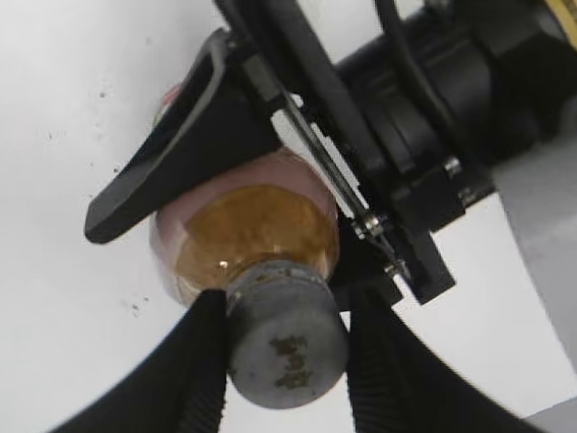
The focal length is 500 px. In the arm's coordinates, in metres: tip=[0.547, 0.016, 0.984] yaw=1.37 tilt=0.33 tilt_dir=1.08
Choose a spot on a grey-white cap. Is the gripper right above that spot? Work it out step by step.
Grey-white cap: pixel (284, 349)
Where the gripper would land: (290, 330)
Offset right in the picture: about -0.005 m
Offset up in the picture: about 0.006 m, after correcting for the viewing angle (in raw pixels, the point is below the landing spot)
Picture right, in the arm's axes = (cos(yaw), sin(yaw)) = (cos(1.37), sin(1.37)) = (0.199, 0.980)
Picture up, in the arm's axes = (-sin(yaw), cos(yaw)) = (-0.980, 0.199)
Move = offset right * picture right + offset up * picture up = -0.005 * (0.199, 0.980) + 0.006 * (-0.980, 0.199) = (-0.007, -0.004) m
Goal = tip + move = (0.547, 0.016) + (-0.007, -0.004) = (0.540, 0.012) m
Length of the move = sqrt((-0.007)^2 + (-0.004)^2) = 0.008 m
Lined up (within 0.02 m)? 0.008 < 0.02, so yes
